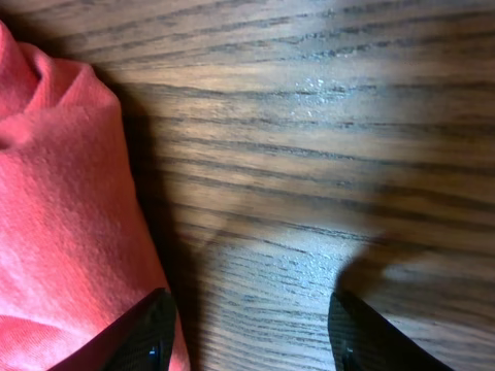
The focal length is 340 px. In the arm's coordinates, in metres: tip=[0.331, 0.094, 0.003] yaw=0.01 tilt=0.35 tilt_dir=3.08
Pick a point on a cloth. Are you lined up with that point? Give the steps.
Cloth: at (41, 263)
Where the gripper would land: (264, 278)
Gap right in the image ≈ -0.055 m
Gap up in the image ≈ 0.013 m
Image right, in the arm's axes = (cos(yaw), sin(yaw)) = (cos(0.01), sin(0.01)) = (1.000, 0.010)
Image up, in the arm's axes = (-sin(yaw), cos(yaw)) = (-0.010, 1.000)
Move = gap right * image right + gap up * image up = -0.055 * (1.000, 0.010) + 0.013 * (-0.010, 1.000) = (-0.055, 0.012) m
New position = tip + move = (0.331, 0.094) + (-0.055, 0.012) = (0.276, 0.106) m
Length of the move = sqrt((-0.055)^2 + 0.012^2) = 0.056 m
Lined up (within 0.02 m)? 0.056 >= 0.02, so no
